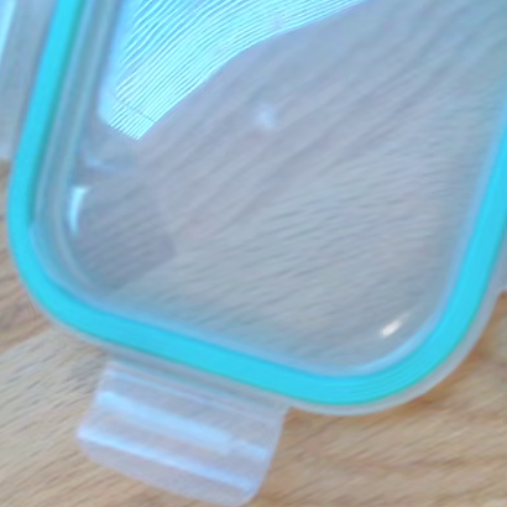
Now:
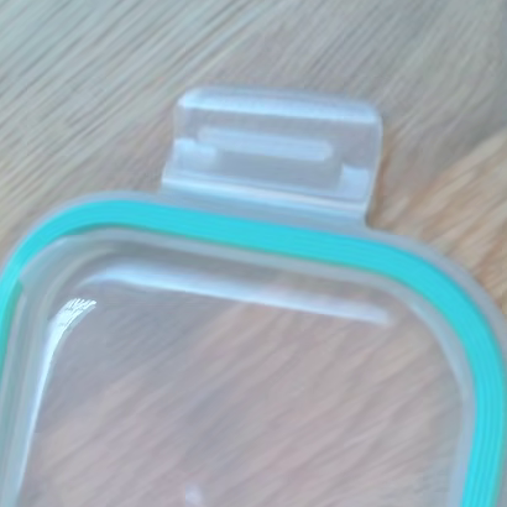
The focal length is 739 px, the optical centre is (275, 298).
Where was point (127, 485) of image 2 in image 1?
[196, 124]
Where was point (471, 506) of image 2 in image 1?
out of view
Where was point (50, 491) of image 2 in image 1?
[117, 133]
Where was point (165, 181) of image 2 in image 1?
out of view
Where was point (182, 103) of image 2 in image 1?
out of view
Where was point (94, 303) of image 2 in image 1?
out of view
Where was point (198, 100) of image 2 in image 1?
out of view
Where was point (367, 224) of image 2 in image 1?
out of view
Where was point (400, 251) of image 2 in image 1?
out of view
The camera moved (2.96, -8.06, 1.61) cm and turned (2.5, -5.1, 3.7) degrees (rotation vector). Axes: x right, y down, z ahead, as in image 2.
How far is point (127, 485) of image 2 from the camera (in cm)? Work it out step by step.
In image 1: (196, 124)
Lens distortion: small
Without the rotation = (196, 124) rotated by (-2.5, 5.1, -3.7) degrees = (253, 162)
Parallax in y = 162 - 485 = -323 px
Pixels from centre = 162 - 298 = -136 px
Depth = (focal length * move down - pixels from centre * move ahead) / parallax = (739 * (-8.06) - (-136) * 1.61) / (-323) = (-5956.34 - (-218.96)) / (-323) = -5737.38 / (-323) = 17.8 cm
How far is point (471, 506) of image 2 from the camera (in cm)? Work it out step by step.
In image 1: out of view, so can't triangulate
Estimated depth: about 15.1 cm
